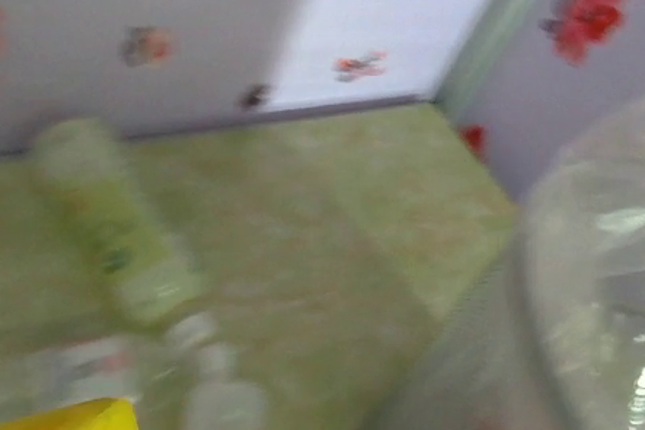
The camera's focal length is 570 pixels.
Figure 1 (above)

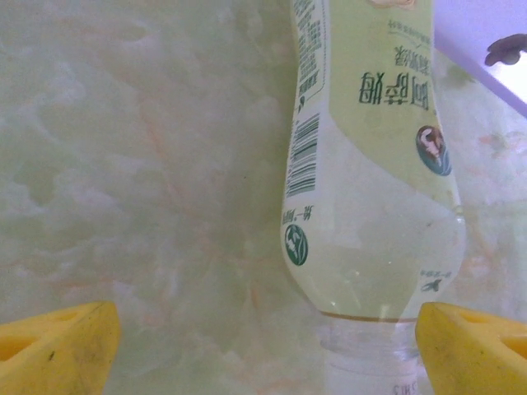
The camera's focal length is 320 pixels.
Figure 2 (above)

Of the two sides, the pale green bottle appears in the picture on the right.
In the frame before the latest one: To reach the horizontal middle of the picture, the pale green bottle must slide right.
